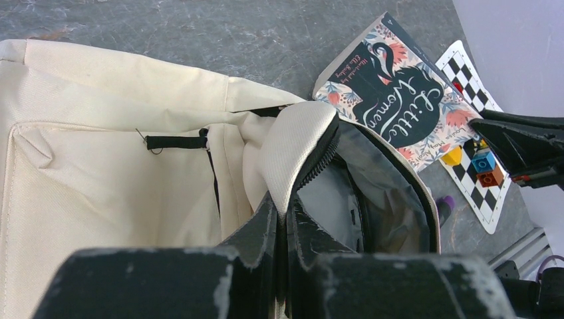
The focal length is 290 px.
- Need to know the nearer one: point (x=461, y=91) or point (x=147, y=187).
= point (x=147, y=187)
- Quick one: depth of point (x=533, y=195) in mm? Just the number.
= 700
- Quick one: point (x=128, y=107) nearer the lens than point (x=320, y=78)? Yes or no?
= yes
